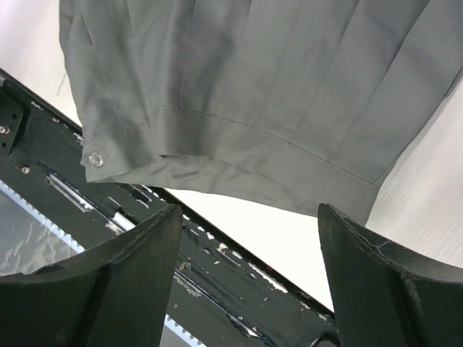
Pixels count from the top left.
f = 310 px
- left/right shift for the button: 0.155 m to the left
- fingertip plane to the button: 0.129 m
